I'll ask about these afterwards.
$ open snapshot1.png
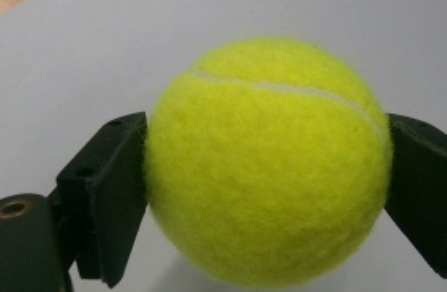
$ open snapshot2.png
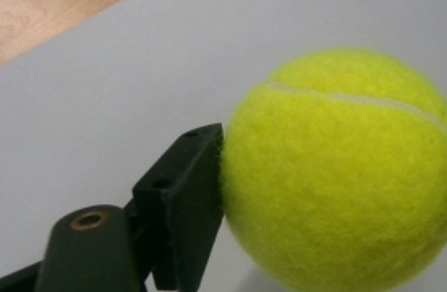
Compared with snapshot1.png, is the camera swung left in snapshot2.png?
yes
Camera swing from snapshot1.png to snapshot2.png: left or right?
left
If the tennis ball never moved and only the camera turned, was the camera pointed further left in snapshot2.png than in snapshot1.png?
yes
